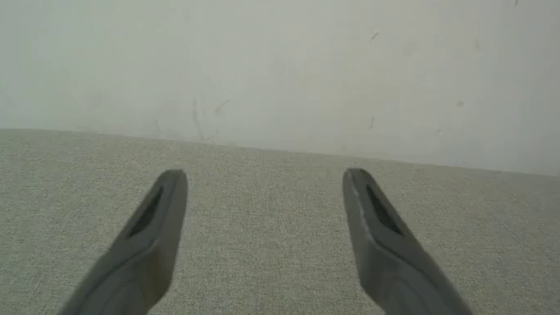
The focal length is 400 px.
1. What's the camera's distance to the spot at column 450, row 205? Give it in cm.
36 cm
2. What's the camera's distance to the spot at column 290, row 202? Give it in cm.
34 cm
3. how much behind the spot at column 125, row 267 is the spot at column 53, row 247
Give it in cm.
21 cm
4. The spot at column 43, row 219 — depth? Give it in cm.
31 cm
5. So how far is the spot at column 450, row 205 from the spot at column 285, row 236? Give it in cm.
16 cm
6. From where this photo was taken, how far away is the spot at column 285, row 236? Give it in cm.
30 cm
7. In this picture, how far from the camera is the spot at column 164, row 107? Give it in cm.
59 cm
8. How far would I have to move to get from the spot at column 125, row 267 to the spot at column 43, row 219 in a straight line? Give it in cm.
28 cm
